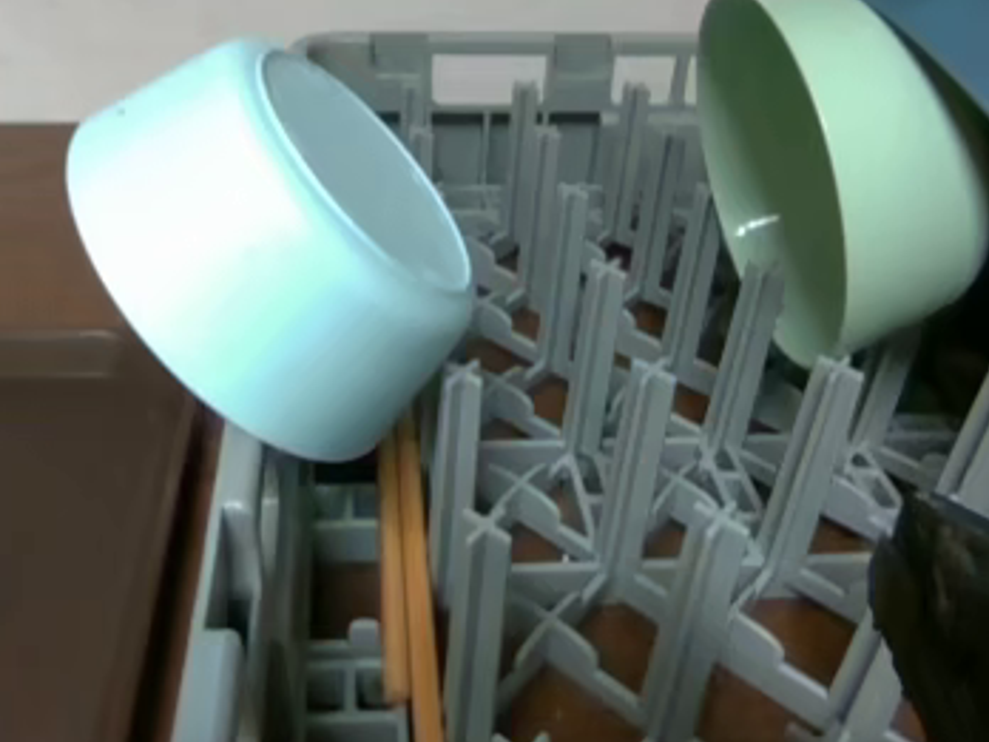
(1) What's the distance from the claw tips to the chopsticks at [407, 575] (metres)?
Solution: About 0.188 metres.
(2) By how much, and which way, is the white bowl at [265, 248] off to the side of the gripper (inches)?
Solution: Roughly 1.3 inches to the left.
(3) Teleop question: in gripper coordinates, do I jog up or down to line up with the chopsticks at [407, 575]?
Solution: Move the gripper down.
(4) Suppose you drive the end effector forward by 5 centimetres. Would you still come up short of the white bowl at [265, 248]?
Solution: yes
